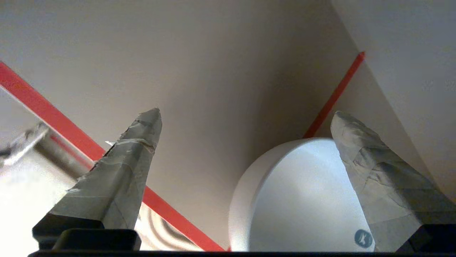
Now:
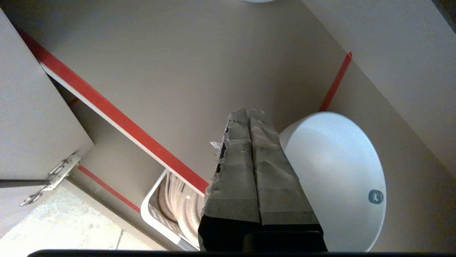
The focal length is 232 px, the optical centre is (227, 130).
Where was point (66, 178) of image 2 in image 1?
[34, 150]
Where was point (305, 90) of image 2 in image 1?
[300, 97]
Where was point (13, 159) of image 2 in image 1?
out of view
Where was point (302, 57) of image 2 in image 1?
[303, 55]
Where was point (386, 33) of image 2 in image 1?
[410, 37]
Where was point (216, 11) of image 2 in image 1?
out of view
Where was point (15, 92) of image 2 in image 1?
out of view
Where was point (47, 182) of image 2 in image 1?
[8, 155]
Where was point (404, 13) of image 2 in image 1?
[440, 15]
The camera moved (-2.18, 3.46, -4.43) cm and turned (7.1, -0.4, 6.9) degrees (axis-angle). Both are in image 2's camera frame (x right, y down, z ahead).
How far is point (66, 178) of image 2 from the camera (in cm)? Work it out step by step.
In image 1: (34, 150)
Lens distortion: small
Without the rotation = (34, 150) rotated by (-7.1, 0.4, -6.9) degrees = (38, 203)
Shift in x = 38 - 66 = -28 px
Pixels from centre = 38 - 227 = -189 px
Depth = (focal length · move right - pixels from centre · move ahead) / shift = (232 · (-2.18) - (-189) · (-4.43)) / (-28) = (-505.76 - 837.27) / (-28) = -1343.03 / (-28) = 48.0 cm
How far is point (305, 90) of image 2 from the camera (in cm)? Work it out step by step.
In image 1: (300, 97)
Lens distortion: small
Without the rotation = (300, 97) rotated by (-7.1, 0.4, -6.9) degrees = (298, 117)
Shift in y = 117 - 90 = 27 px
Pixels from centre = 117 - 130 = -13 px
Depth = (focal length · move down - pixels from centre · move ahead) / shift = (232 · 3.46 - (-13) · (-4.43)) / 27 = (802.72 - 57.59) / 27 = 745.13 / 27 = 27.6 cm
